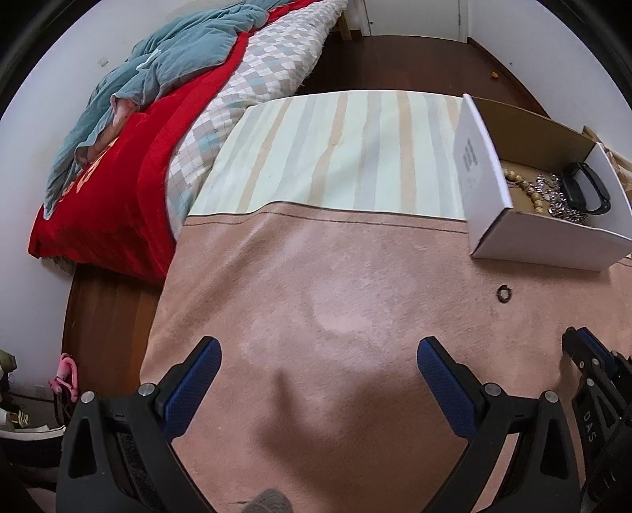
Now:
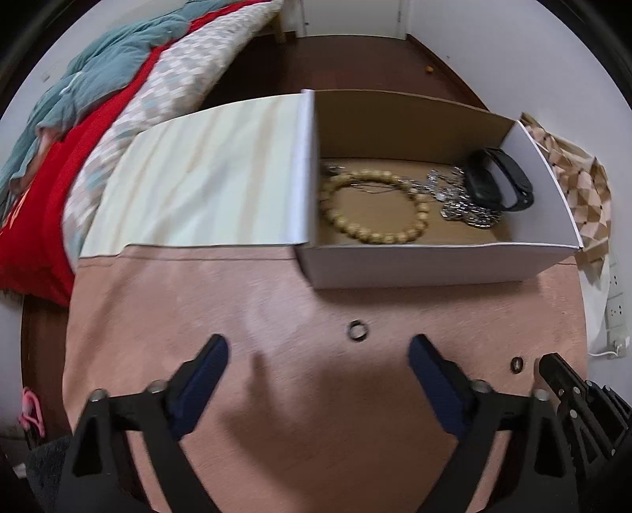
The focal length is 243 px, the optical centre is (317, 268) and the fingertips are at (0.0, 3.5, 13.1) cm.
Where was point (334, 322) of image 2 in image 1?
[488, 285]
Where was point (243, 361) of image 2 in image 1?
[414, 317]
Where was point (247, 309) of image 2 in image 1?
[417, 270]
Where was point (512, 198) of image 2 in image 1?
[596, 204]
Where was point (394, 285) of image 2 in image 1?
[528, 259]
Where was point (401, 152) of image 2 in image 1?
[519, 156]
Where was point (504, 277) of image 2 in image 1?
[591, 264]
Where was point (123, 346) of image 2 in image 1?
[258, 306]
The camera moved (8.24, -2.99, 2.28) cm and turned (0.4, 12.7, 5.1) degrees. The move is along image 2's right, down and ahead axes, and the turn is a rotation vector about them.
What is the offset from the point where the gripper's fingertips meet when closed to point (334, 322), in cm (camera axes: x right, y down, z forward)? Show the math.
Match in image 1: (488, 285)
Lens distortion: too large to triangulate
Depth: about 15.1 cm
Right of the camera = (x - centre x) * depth / focal length = (334 - 317) * 15.1 / 243 = 1.1 cm
Down from the camera = (y - centre y) * depth / focal length = (322 - 268) * 15.1 / 243 = 3.4 cm
Offset = (right, down, depth) - fingertips = (1.1, 3.4, 15.1) - (0.0, 3.5, 13.1) = (1.1, -0.1, 2.0) cm
Would closing now pinch that exact spot? no
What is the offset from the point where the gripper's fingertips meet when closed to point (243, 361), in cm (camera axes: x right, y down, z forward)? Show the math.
Match in image 1: (414, 317)
Lens distortion: too large to triangulate
Depth: about 14.5 cm
Right of the camera: about -4.9 cm
Down from the camera: about 6.1 cm
Offset = (right, down, depth) - fingertips = (-4.9, 6.1, 14.5) - (0.0, 3.5, 13.1) = (-4.9, 2.6, 1.4) cm
Would closing now pinch that exact spot? no
